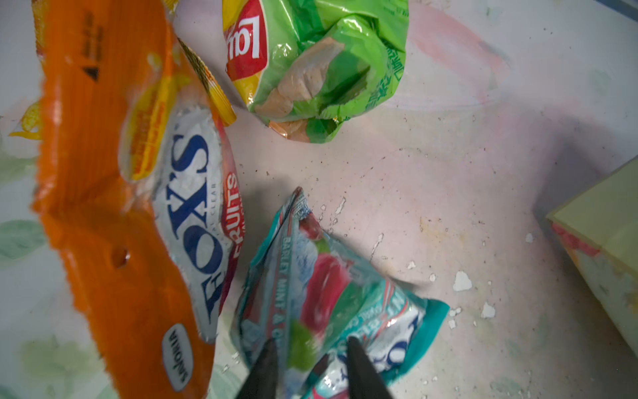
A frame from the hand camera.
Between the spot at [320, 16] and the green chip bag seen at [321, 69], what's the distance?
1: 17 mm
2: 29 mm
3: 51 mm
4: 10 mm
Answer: 2: 29 mm
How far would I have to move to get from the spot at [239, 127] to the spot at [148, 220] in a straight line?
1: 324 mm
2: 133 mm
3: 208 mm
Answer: 2: 133 mm
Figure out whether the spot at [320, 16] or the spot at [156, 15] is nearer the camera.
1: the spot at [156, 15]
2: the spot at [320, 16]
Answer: 1: the spot at [156, 15]
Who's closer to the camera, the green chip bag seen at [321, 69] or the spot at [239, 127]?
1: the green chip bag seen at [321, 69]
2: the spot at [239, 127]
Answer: 1: the green chip bag seen at [321, 69]
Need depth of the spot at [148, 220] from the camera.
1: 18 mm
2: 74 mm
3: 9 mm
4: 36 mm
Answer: 2: 74 mm
